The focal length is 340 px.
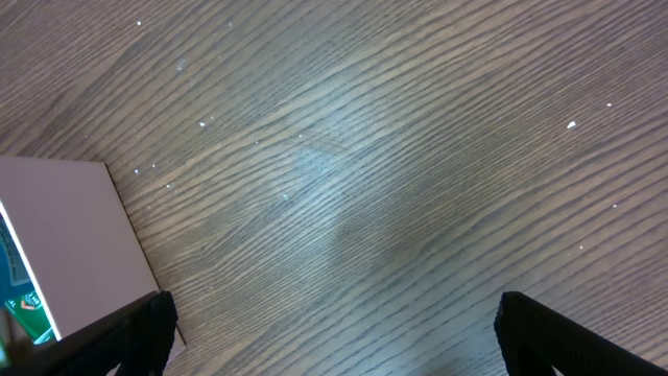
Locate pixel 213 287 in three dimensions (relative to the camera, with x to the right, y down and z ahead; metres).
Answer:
(-0.106, 0.091, 0.304)

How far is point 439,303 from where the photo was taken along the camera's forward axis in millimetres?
283

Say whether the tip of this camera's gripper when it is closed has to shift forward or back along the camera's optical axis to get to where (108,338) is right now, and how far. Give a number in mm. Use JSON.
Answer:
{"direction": "back", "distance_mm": 25}

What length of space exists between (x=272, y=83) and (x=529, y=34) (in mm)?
215

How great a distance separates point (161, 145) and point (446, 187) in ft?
0.833

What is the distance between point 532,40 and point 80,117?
1.323ft

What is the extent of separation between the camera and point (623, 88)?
26.6 centimetres

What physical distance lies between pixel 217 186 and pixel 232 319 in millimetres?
119

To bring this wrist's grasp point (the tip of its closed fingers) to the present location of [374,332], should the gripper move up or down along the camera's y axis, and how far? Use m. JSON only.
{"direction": "down", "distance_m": 0.090}

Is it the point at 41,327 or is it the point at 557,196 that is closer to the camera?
the point at 557,196

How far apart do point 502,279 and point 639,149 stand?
14.8 cm

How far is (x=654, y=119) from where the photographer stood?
26.4cm

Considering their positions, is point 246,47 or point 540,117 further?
point 246,47

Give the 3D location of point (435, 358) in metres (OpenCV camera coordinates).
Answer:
(0.089, 0.145, 0.285)

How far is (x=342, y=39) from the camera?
0.287m

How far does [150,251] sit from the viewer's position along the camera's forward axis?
309 millimetres

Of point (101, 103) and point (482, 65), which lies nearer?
point (482, 65)

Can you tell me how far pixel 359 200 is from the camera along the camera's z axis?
28.8 cm

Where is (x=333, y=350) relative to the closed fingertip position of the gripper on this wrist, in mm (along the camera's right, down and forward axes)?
(2, 107, 199)

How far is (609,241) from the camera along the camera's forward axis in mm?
269

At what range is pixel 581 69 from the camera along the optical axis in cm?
26.8

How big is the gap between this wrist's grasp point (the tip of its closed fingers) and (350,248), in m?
0.197

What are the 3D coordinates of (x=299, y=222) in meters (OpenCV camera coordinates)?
(-0.028, 0.031, 0.294)

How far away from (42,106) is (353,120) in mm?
295

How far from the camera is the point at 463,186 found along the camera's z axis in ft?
0.917
